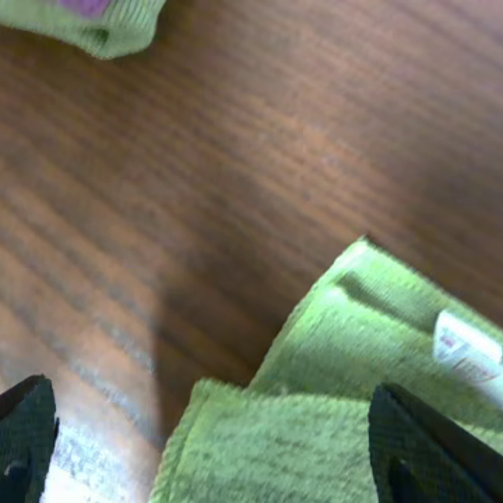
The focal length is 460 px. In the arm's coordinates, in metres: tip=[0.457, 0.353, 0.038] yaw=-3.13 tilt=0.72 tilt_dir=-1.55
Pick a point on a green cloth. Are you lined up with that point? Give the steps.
Green cloth: at (267, 445)
Spot straight below the gripper: (209, 409)
Offset right in the image ≈ 0.016 m
Offset up in the image ≈ -0.009 m
Image right, in the arm's axes = (cos(yaw), sin(yaw)) = (cos(-3.13), sin(-3.13)) = (-1.000, -0.012)
Image up, in the arm's axes = (-sin(yaw), cos(yaw)) = (0.012, -1.000)
Move = offset right × image right + offset up × image up = 0.016 × (-1.000, -0.012) + (-0.009) × (0.012, -1.000) = (-0.016, 0.009) m
New position = tip + move = (0.457, 0.353) + (-0.016, 0.009) = (0.441, 0.362) m
Distance to move = √((-0.016)² + 0.009²) = 0.018 m
Lined up (within 0.02 m)? 0.018 < 0.02, so yes
